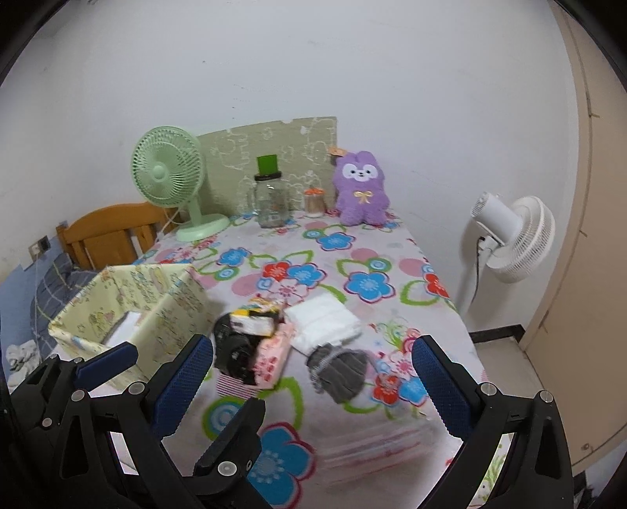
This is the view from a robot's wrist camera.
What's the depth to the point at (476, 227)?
0.708 m
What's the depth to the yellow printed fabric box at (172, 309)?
0.223 m
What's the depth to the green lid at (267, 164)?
0.545 m
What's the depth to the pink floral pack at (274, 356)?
0.246 m
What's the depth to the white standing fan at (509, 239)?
0.515 m
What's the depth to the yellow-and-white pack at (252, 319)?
0.265 m
